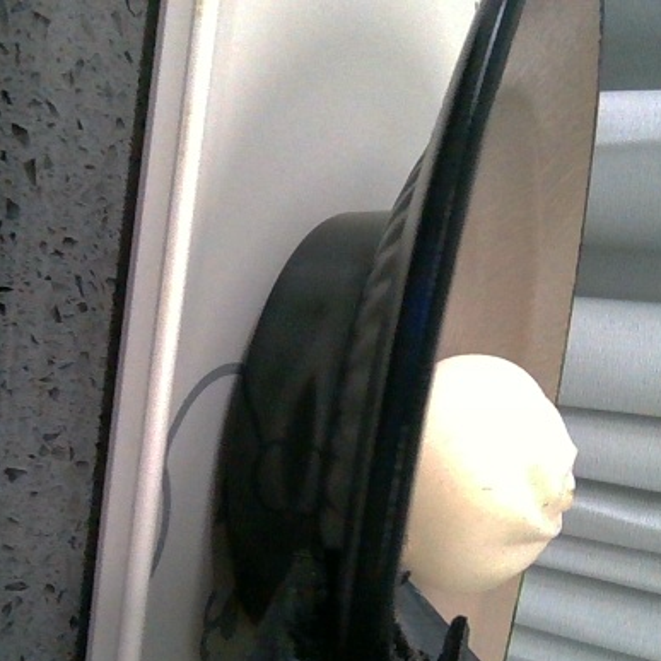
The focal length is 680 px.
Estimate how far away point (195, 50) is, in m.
0.102
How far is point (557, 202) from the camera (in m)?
0.200
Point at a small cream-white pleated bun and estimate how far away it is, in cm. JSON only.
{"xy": [494, 491], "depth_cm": 13.9}
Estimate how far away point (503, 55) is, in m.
0.069
